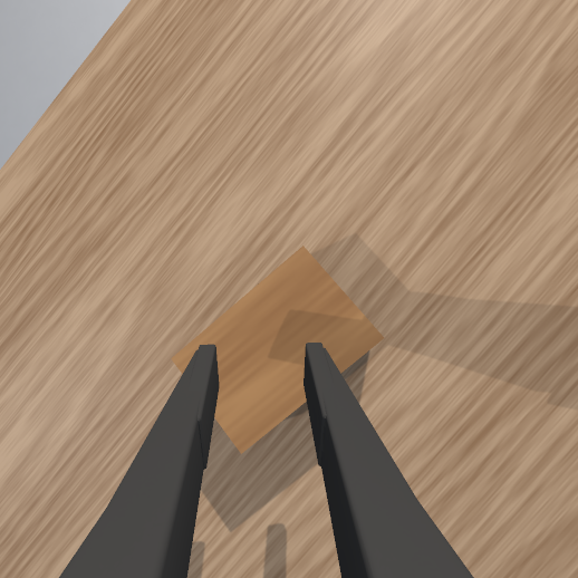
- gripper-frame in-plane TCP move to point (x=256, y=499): Left 0.003 m, down 0.095 m
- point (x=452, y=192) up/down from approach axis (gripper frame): Up 0.052 m
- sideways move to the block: Right 0.007 m
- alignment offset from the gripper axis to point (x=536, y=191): Right 0.137 m, up 0.054 m
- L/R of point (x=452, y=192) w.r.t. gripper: Right
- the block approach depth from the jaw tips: 0.023 m
